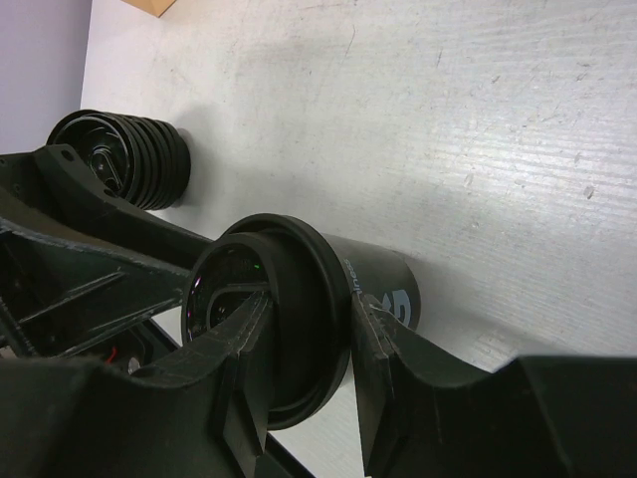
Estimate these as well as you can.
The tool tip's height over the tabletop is 93 millimeters.
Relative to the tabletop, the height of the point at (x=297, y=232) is 95 millimeters.
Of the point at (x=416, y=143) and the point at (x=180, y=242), the point at (x=180, y=242) is higher.
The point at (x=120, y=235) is 113 millimeters above the tabletop.
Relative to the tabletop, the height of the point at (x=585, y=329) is 0 millimeters.
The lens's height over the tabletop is 202 millimeters.
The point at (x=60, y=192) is 137 millimeters above the tabletop.
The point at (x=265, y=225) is 94 millimeters above the tabletop.
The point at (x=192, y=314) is 109 millimeters above the tabletop.
